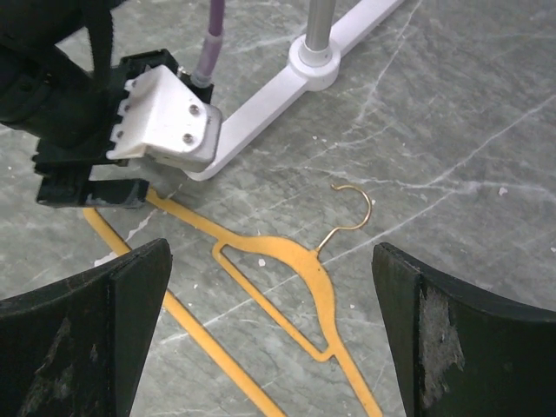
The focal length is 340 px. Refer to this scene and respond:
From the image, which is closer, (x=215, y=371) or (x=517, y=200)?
(x=215, y=371)

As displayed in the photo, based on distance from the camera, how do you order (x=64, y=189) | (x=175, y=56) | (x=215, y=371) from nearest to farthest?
(x=64, y=189) → (x=215, y=371) → (x=175, y=56)

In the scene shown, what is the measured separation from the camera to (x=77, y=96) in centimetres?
21.4

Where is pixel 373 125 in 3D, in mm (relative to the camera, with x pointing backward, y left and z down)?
(-378, -98, -89)

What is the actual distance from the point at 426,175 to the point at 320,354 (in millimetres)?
214

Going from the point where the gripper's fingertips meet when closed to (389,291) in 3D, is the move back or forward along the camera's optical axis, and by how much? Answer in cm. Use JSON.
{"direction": "back", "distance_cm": 2.4}

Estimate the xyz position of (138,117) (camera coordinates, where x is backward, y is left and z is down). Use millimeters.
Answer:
(-215, 92, -56)

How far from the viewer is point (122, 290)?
0.106 metres

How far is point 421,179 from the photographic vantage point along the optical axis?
365mm

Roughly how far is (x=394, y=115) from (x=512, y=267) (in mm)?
201

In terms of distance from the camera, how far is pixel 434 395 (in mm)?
89

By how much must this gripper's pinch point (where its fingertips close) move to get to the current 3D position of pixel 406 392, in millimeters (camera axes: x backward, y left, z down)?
(40, -42, 43)

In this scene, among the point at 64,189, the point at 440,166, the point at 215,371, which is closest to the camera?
the point at 64,189

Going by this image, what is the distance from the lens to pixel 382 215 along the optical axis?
355 mm

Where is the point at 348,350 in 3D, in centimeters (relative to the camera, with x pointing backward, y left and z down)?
(-32.3, -6.1, 13.7)

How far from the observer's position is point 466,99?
0.388 m

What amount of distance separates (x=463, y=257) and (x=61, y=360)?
35.6cm

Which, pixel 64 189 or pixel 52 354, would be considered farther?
pixel 64 189

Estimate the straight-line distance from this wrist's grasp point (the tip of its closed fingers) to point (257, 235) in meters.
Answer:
0.200

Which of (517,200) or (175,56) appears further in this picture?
(175,56)

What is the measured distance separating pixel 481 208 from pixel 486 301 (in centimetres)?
32.2

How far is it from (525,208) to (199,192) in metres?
0.345

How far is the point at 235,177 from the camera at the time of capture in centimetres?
36.1

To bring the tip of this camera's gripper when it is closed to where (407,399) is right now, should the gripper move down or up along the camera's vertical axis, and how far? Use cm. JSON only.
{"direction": "down", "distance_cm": 4.4}

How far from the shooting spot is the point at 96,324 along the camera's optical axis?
92 mm

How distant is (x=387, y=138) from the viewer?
0.375 metres
